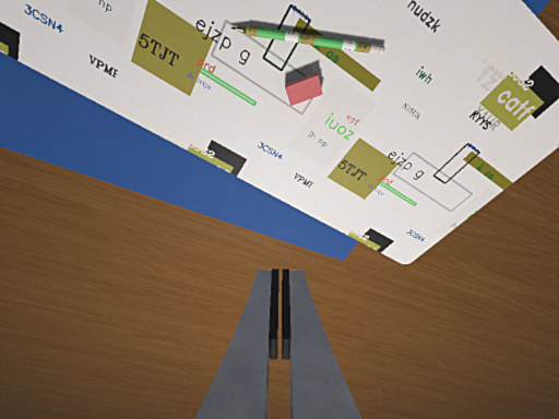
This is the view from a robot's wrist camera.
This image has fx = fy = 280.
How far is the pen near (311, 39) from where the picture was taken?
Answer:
Somewhere near 0.247 m.
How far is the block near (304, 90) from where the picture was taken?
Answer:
Somewhere near 0.265 m.
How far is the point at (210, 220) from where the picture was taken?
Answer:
Somewhere near 1.294 m.
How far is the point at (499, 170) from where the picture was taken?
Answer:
Somewhere near 0.327 m.
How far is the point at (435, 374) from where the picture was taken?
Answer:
Somewhere near 2.111 m.
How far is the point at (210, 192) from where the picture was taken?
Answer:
Somewhere near 0.349 m.
